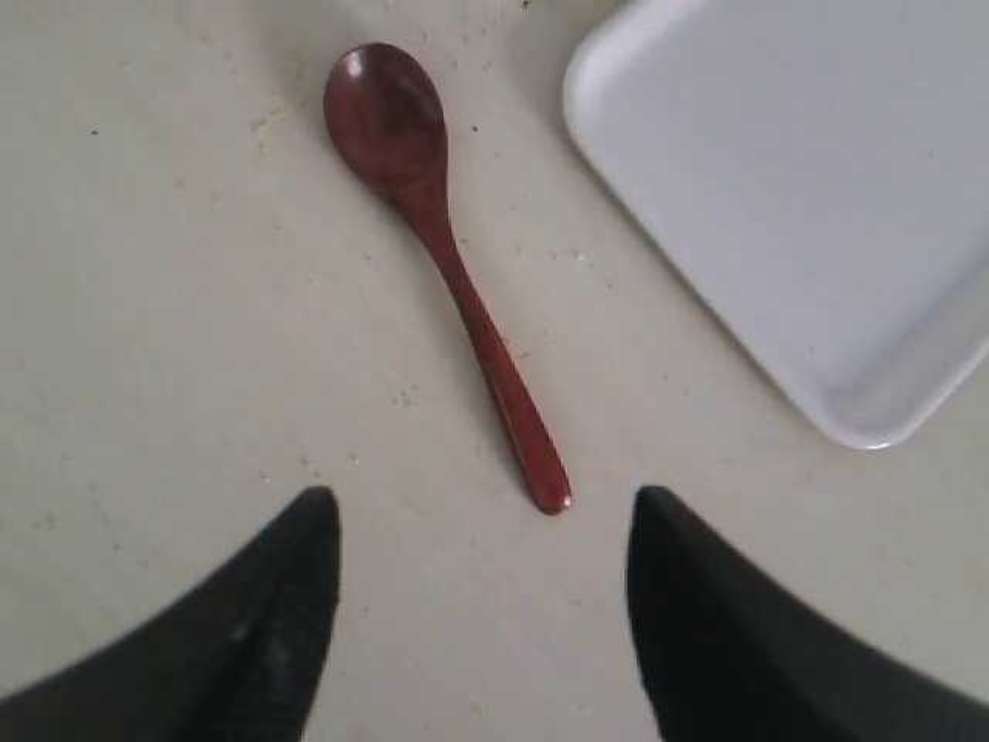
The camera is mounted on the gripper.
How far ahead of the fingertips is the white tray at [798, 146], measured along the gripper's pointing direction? 8.8 inches
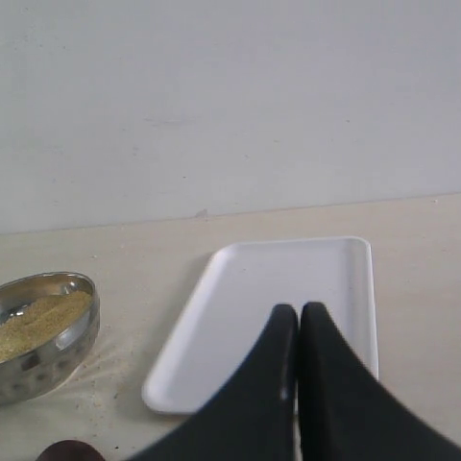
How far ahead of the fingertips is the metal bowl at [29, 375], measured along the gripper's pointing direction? 8.2 inches
